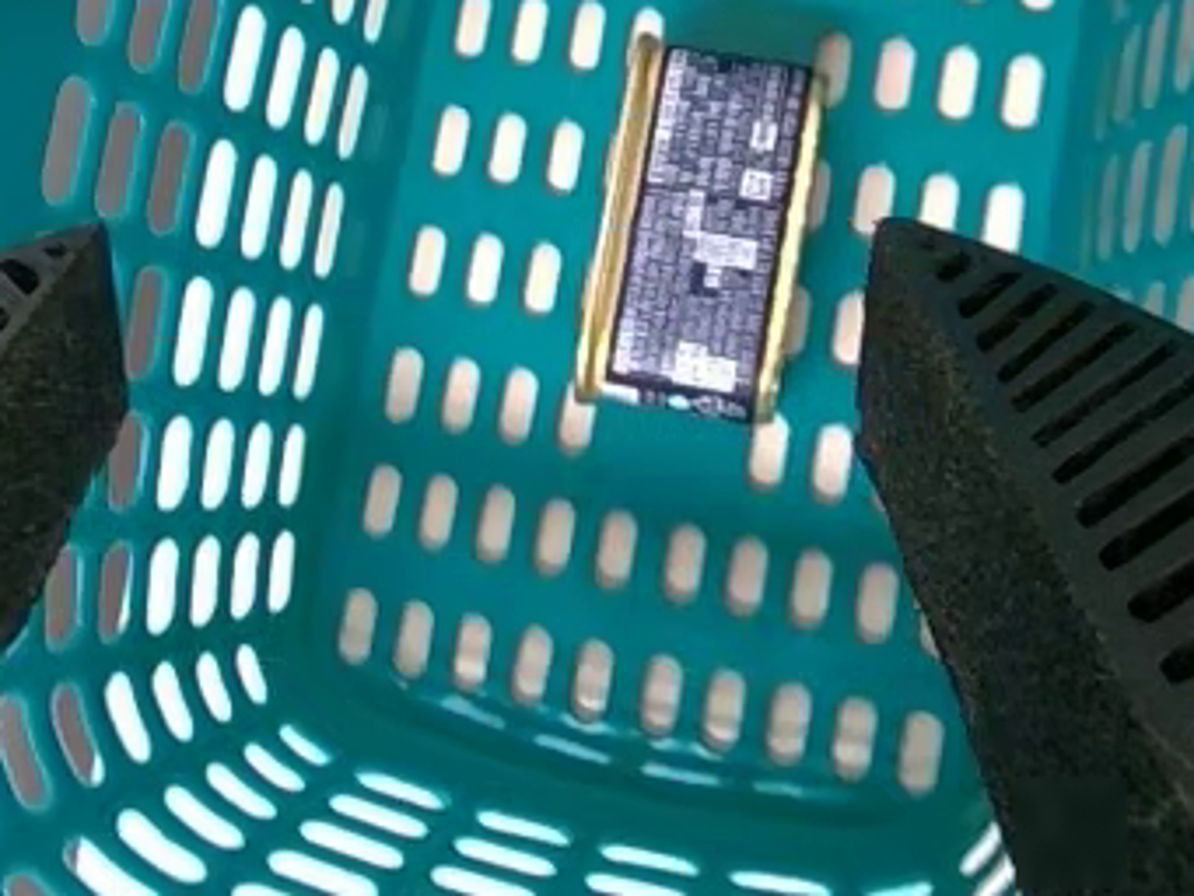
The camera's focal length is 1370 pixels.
Length of the can near (698, 236) (longest side)?
0.09 m
Could you tell me the width of the can near (698, 236)?
0.05 m
